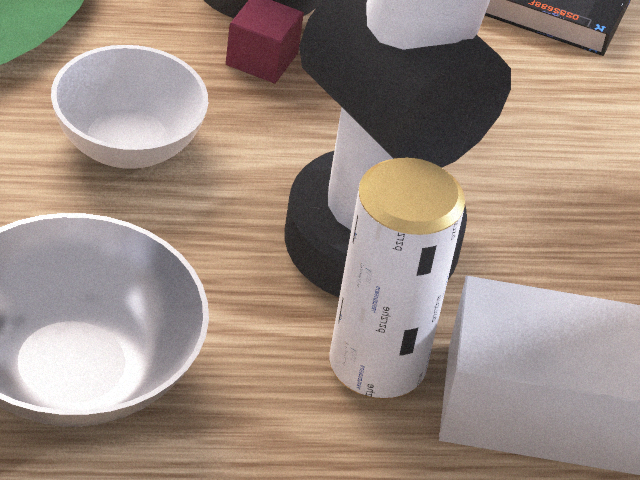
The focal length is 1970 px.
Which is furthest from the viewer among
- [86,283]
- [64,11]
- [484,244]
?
[64,11]

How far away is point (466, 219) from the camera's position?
43.59 inches

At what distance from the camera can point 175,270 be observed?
104.5 cm

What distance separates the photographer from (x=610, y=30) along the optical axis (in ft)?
4.144

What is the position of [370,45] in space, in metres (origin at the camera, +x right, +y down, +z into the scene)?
(0.026, -0.099, 1.001)

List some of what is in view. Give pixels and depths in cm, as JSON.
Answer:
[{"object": "can", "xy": [395, 276], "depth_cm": 97.7}]

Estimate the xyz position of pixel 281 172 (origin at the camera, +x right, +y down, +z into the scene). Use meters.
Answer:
(-0.023, -0.040, 1.162)

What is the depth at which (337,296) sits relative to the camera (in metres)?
1.091

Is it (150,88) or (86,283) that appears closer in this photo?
(86,283)

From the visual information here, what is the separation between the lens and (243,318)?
1.078 metres

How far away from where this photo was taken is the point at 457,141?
40.58 inches

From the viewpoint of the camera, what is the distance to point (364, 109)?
1.007 m

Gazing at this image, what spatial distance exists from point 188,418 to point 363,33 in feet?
0.719

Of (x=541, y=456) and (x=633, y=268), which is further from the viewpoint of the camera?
(x=633, y=268)

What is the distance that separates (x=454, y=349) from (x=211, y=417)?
0.132 m

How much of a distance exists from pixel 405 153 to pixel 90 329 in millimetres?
196

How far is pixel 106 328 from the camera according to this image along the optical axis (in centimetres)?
105.7

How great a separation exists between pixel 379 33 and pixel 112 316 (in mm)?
213
